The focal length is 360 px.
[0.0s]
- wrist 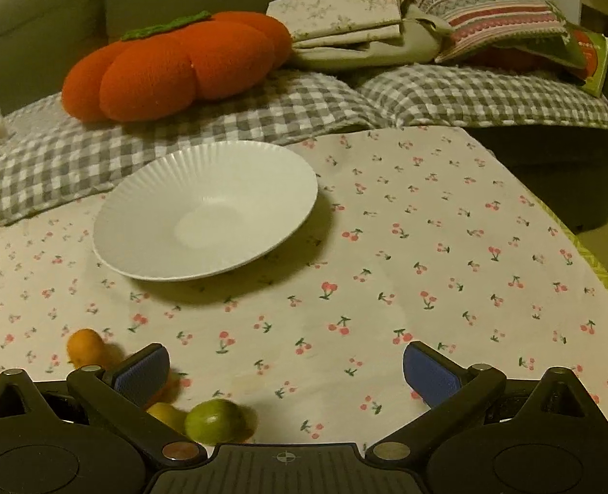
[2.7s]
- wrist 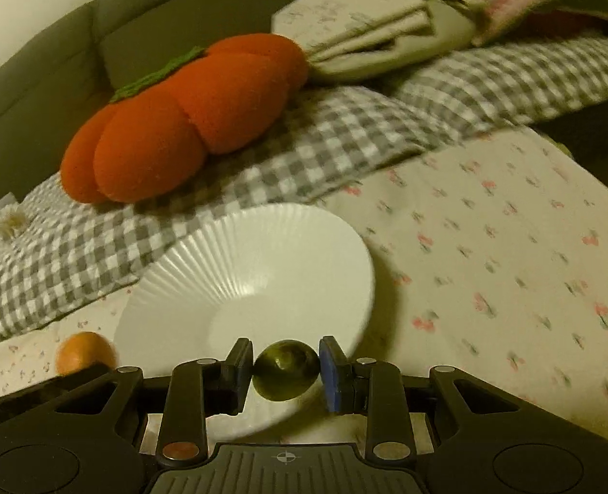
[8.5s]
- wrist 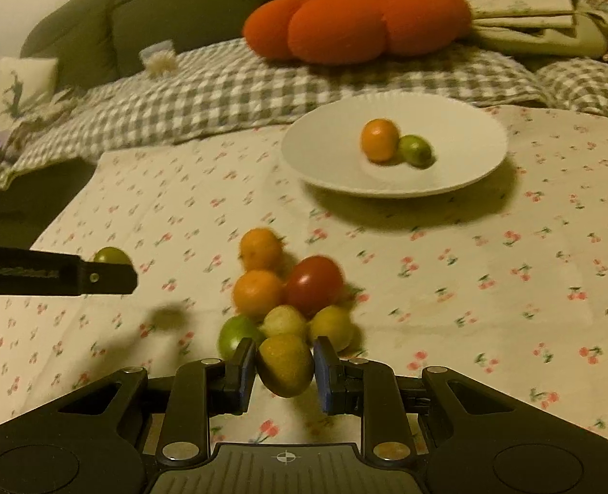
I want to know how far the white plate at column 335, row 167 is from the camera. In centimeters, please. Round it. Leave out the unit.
33
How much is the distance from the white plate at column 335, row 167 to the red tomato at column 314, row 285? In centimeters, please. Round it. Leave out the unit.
15
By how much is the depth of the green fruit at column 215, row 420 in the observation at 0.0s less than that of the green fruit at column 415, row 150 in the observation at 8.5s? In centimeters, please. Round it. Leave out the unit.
13
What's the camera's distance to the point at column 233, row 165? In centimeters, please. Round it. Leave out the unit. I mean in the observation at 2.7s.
39
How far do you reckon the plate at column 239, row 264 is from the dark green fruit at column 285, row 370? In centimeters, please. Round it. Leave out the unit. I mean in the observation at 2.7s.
20
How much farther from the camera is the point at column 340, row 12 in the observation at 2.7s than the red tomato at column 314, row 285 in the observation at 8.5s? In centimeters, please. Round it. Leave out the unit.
27
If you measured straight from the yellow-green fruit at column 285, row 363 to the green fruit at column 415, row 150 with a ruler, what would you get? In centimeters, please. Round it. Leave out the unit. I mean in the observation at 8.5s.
25
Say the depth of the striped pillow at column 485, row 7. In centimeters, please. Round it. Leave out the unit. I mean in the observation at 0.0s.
48
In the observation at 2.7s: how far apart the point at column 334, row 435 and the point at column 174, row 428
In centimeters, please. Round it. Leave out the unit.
15
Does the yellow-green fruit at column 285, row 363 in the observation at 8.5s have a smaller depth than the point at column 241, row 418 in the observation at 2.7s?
Yes
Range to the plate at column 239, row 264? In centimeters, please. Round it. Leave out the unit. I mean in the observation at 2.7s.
31
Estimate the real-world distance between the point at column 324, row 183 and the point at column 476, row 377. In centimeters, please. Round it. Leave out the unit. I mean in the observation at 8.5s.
17
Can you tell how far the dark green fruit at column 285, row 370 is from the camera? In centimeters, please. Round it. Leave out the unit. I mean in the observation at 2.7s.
12
